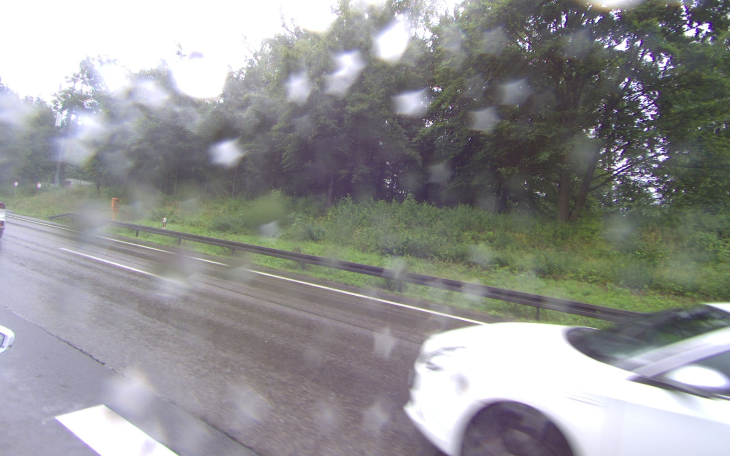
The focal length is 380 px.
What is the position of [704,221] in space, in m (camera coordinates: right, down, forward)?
(12.72, -0.59, 14.14)

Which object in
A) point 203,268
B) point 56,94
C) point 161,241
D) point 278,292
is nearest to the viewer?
point 278,292

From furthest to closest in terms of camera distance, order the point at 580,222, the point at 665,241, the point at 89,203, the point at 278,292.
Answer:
1. the point at 89,203
2. the point at 580,222
3. the point at 665,241
4. the point at 278,292

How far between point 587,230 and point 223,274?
46.4ft

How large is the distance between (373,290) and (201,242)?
1128 centimetres

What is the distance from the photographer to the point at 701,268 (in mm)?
12039

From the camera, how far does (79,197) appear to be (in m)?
33.1

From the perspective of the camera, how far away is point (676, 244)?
1328 centimetres

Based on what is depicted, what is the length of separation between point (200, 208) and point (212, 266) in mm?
15901

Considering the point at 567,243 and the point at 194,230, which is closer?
the point at 567,243

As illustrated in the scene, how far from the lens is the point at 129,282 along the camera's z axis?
24.9 ft

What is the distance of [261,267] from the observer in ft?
46.4

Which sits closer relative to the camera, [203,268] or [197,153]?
[203,268]

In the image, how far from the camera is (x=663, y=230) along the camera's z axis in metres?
14.7

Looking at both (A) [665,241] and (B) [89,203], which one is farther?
(B) [89,203]

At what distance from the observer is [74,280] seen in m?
6.96

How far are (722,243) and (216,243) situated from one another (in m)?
19.0

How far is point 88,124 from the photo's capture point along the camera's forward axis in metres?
36.9

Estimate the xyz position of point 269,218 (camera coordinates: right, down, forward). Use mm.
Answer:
(-5279, -1036, 20397)

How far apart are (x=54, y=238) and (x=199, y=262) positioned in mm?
4021

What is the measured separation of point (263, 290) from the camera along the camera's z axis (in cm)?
885

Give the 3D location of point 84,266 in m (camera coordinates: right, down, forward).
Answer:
(-6.31, 0.62, 8.40)

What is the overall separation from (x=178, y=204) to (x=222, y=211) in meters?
3.55
